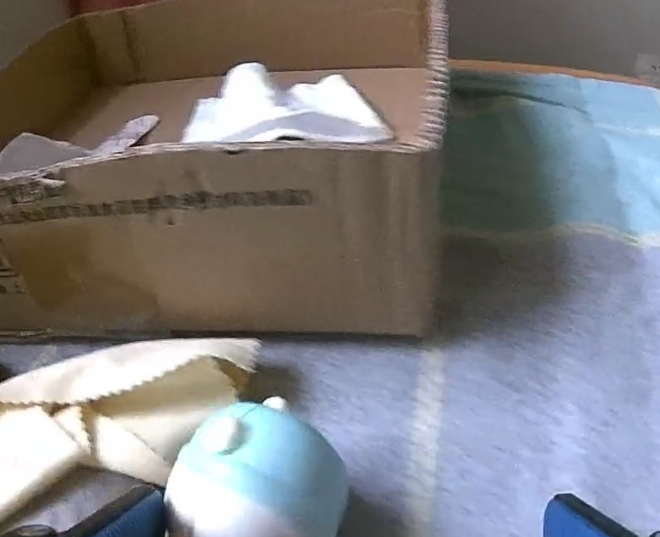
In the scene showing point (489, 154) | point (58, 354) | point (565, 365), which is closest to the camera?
point (565, 365)

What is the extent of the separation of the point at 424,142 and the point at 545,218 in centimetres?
12.4

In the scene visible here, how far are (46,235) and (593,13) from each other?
1090 millimetres

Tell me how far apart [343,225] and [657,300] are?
0.134 m

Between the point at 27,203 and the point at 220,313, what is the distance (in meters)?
0.080

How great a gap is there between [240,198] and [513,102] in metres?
0.241

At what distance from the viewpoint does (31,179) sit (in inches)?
7.56

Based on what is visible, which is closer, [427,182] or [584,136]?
[427,182]

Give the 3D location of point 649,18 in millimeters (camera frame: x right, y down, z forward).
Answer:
(577, -481, 993)

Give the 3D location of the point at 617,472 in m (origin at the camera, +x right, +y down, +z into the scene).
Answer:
(0.089, 0.061, 0.173)

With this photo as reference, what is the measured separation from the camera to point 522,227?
0.273 meters

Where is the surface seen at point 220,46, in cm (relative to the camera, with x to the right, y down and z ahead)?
(-7.5, -15.3, 40.8)

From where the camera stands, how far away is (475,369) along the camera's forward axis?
21.3 centimetres

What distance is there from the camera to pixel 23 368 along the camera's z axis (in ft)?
0.768

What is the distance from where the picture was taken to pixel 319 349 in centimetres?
22.7

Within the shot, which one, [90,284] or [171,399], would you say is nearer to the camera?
[171,399]

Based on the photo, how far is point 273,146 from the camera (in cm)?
17.8

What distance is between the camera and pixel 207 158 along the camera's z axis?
18.1cm

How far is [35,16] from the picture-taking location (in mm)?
620

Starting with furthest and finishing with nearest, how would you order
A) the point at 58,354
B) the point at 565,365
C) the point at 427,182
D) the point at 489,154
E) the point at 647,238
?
1. the point at 489,154
2. the point at 647,238
3. the point at 58,354
4. the point at 565,365
5. the point at 427,182

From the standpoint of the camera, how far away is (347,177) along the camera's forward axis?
7.10 inches

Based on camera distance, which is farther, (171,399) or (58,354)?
(58,354)

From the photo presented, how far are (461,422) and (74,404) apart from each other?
0.414ft
